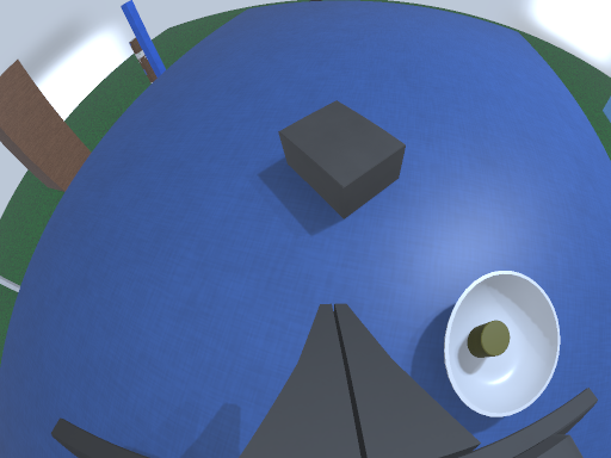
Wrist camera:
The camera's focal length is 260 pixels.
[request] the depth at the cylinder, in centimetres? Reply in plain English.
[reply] The distance between the lens and the cylinder is 14.5 cm.
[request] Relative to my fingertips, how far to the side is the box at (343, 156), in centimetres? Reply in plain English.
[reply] Relative to the jaws, the side-to-side position of the box is 2.4 cm to the right.
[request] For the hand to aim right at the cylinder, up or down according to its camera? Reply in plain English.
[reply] To be aimed dead at the cylinder, I should move in my camera view down.
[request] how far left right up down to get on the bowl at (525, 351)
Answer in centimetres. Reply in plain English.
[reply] Aligning the claw with the bowl in the gripper's own frame takes 17.8 cm to the right and 9.2 cm down.
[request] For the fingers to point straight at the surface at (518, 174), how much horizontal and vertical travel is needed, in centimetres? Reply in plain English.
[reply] Centering the claw on the surface at (518, 174) means moving it 25.0 cm to the right and 3.5 cm up.
